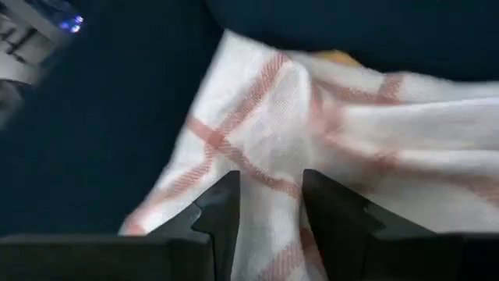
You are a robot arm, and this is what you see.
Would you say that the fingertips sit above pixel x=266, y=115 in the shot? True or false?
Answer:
False.
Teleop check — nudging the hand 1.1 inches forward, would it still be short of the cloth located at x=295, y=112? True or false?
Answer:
False.
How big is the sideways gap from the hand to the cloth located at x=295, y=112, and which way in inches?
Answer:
0.4 inches right.
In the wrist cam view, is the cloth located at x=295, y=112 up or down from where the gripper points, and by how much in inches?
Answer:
1.1 inches up.
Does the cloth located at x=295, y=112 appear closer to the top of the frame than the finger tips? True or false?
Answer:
True.
